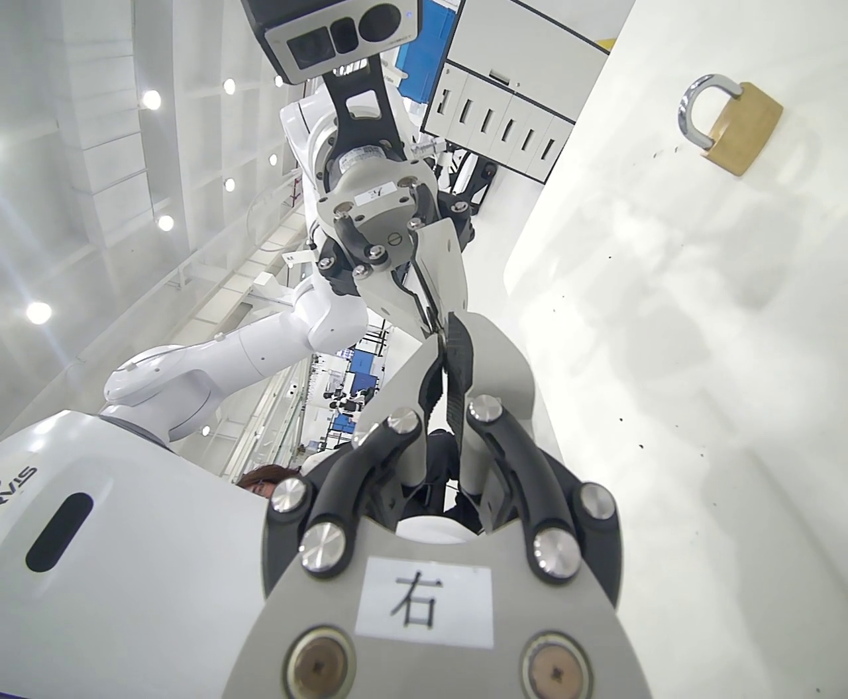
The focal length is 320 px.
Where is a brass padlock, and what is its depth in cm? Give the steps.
Position in the image: (735, 129)
Endpoints: (703, 150), (749, 83)
Span in the image = √((749 − 703)² + (150 − 83)²) = 81 px
Physical span ≈ 4.1 cm
Depth = focal length × physical span / span in the image = 320 × 4.1 / 81 = 16.2 cm
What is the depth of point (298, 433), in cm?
496.9
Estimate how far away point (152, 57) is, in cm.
266.3
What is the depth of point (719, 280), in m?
0.186
